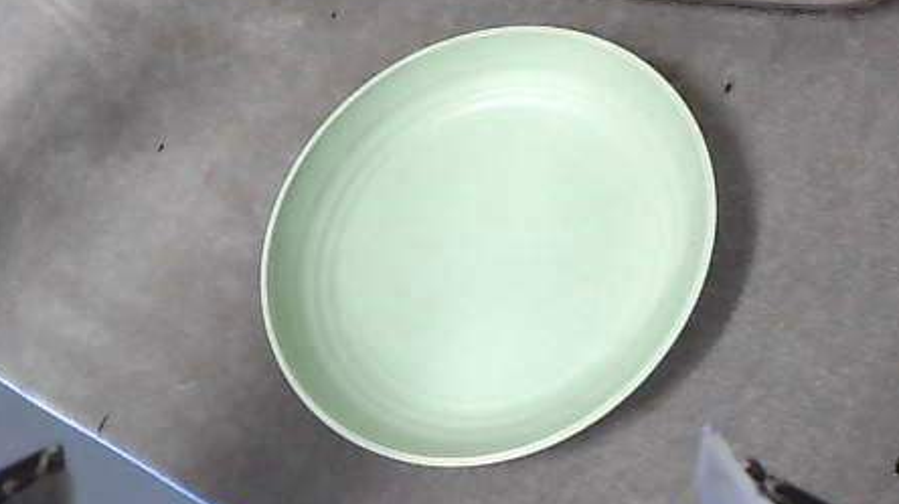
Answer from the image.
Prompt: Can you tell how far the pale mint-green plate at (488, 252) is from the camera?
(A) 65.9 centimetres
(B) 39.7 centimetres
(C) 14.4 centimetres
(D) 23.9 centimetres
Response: B

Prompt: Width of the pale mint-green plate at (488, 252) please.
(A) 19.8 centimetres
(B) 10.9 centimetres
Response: A

